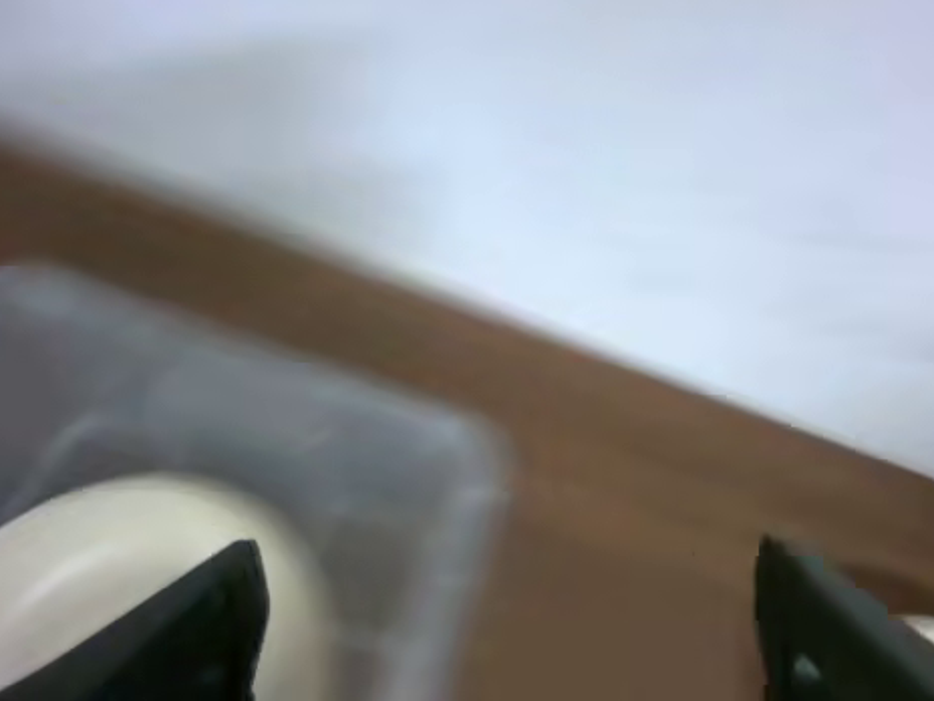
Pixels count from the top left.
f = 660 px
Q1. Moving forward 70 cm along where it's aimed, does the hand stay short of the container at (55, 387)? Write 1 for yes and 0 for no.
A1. 0

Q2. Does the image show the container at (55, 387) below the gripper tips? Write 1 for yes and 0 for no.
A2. 0

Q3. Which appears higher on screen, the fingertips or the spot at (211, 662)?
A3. the fingertips

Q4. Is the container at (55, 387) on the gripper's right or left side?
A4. left

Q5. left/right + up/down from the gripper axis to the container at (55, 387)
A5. left: 28.6 cm and down: 13.3 cm

